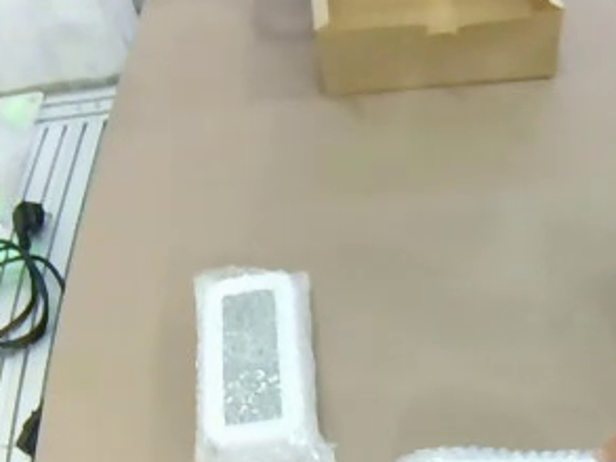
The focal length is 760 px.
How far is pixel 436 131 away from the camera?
73.3 cm

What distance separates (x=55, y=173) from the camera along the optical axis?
3.166 ft

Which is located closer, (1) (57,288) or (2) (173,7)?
(1) (57,288)

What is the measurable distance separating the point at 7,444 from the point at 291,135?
0.429 metres

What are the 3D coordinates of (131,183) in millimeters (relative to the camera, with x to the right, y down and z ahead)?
(-175, -48, 746)

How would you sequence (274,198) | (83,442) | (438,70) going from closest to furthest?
(83,442), (274,198), (438,70)

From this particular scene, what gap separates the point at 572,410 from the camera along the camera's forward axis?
0.536 meters

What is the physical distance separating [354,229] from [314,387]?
17.0cm

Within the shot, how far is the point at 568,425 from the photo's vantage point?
529 millimetres

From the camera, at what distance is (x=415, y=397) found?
22.17 inches

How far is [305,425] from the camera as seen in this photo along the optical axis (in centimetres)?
50.5

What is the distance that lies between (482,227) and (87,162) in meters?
0.544

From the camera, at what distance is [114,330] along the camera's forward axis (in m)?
0.642

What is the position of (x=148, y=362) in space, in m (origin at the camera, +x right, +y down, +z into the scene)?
(-0.133, 0.105, 0.618)

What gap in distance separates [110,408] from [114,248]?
16.2 centimetres

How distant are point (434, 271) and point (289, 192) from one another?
161 millimetres

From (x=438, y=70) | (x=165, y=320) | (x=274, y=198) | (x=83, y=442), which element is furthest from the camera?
(x=438, y=70)

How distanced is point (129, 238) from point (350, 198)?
0.207 meters

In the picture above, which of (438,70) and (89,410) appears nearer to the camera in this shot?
(89,410)

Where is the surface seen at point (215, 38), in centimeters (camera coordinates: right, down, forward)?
(-11.1, -22.2, 87.3)

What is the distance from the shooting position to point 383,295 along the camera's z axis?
62.5 cm

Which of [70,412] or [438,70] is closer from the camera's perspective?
[70,412]

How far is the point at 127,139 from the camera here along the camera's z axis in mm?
787
